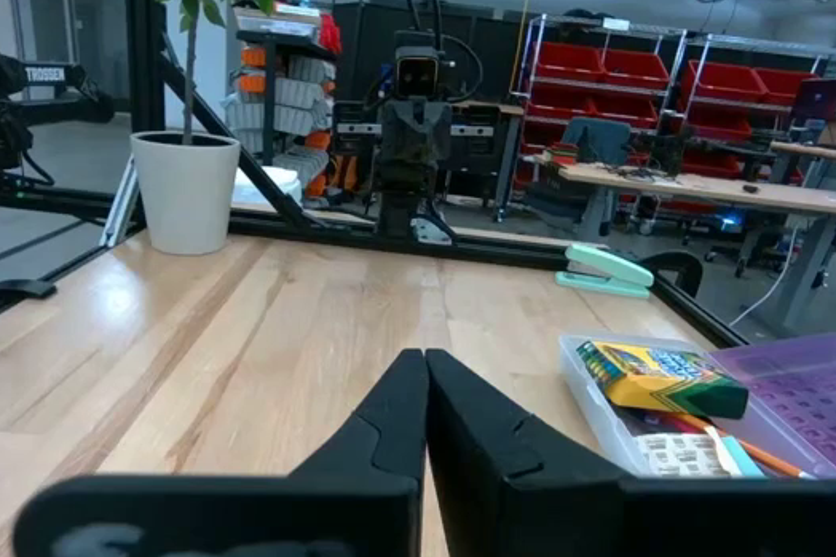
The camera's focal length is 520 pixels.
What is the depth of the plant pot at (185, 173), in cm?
64.9
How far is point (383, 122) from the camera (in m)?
0.562
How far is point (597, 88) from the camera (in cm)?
397.9
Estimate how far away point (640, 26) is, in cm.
395.3
